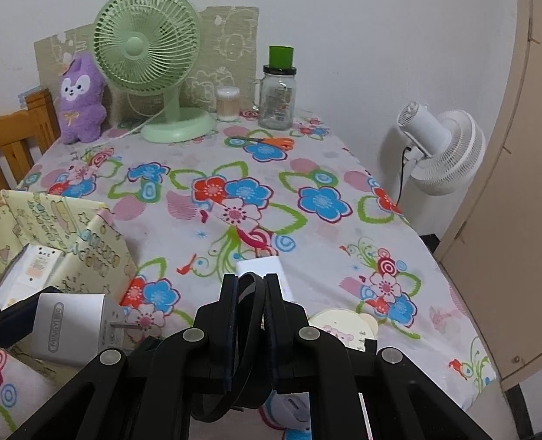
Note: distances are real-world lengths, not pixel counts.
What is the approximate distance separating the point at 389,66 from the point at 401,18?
164mm

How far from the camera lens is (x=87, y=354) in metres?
0.086

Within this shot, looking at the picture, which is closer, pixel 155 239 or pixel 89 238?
pixel 89 238

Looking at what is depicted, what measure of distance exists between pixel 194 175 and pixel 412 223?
108.8 cm

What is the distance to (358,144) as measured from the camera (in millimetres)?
810

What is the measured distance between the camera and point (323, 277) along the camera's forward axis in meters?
0.283

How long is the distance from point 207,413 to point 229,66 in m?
0.677

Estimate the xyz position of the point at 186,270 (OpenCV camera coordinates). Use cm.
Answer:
(-9.1, 5.5, 27.5)

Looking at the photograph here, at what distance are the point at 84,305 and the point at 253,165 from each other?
1.229 ft

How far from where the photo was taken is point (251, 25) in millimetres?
517

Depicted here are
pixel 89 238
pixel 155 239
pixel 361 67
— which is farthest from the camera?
pixel 361 67

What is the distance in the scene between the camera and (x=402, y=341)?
8.77 inches

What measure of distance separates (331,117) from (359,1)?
0.362 m

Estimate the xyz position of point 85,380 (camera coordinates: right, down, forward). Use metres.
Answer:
(-0.049, 0.044, 0.049)

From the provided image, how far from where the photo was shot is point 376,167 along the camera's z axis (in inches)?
34.95

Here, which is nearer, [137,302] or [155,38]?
[137,302]

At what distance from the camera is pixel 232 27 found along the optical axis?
51.1 centimetres

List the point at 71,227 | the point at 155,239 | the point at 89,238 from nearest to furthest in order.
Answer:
the point at 89,238, the point at 71,227, the point at 155,239

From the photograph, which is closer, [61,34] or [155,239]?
[155,239]

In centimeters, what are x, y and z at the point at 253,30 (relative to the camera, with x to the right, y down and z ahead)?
(-3.2, -45.6, 52.8)

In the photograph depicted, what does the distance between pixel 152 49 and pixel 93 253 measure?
0.348 m

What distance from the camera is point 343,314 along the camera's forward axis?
0.241 meters

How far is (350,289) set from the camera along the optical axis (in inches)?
10.65
